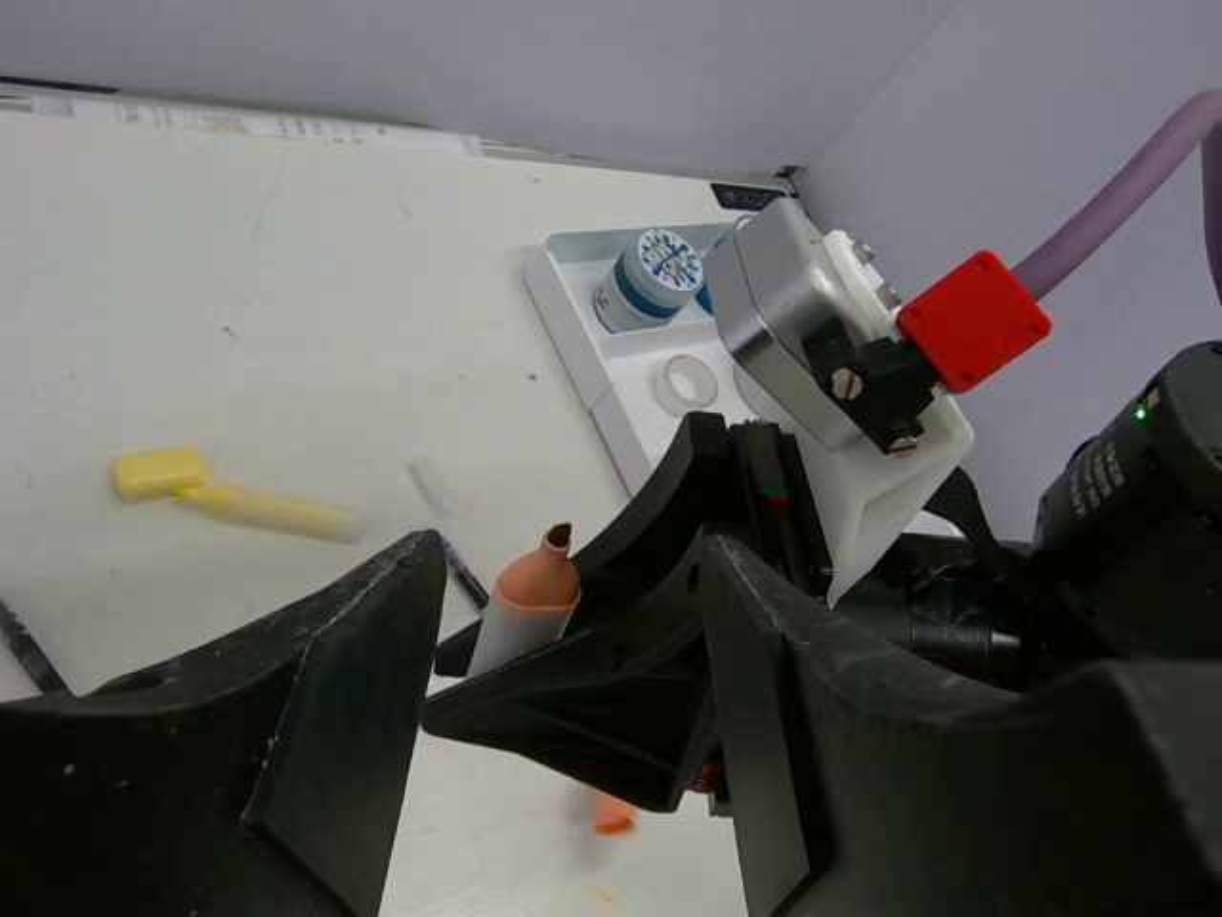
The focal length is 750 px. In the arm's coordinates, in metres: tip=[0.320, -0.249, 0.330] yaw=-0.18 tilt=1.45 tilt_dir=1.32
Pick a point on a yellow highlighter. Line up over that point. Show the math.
Yellow highlighter: pixel (243, 505)
Where the gripper would land: (312, 774)
Error right in the image: about -0.065 m
Error up in the image: about 0.135 m
Image right, in the arm's axes = (cos(yaw), sin(yaw)) = (cos(-0.18), sin(-0.18)) = (0.984, -0.179)
Image up, in the arm's axes = (-sin(yaw), cos(yaw)) = (0.179, 0.984)
Move = error right * image right + error up * image up = -0.065 * (0.984, -0.179) + 0.135 * (0.179, 0.984) = (-0.040, 0.144) m
New position = tip + move = (0.320, -0.249) + (-0.040, 0.144) = (0.280, -0.105) m
Distance to move = sqrt((-0.040)^2 + 0.144^2) = 0.149 m
Lined up before moving (within 0.02 m)? 0.149 >= 0.02, so no
